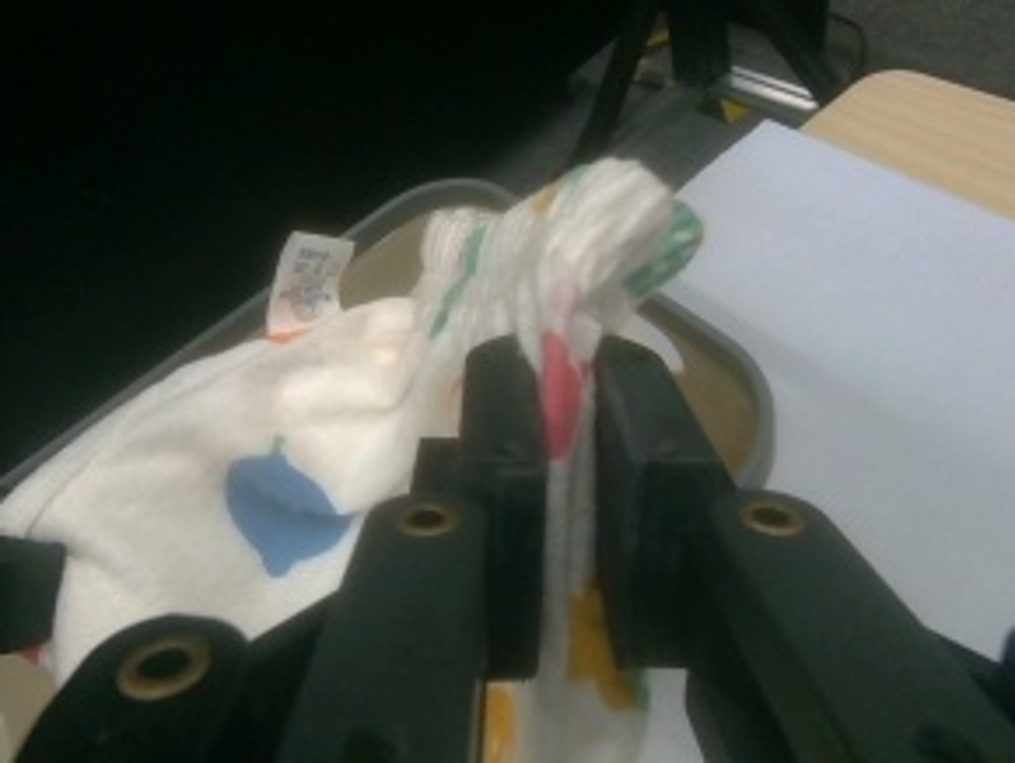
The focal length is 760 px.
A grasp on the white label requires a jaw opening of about 0.016m.
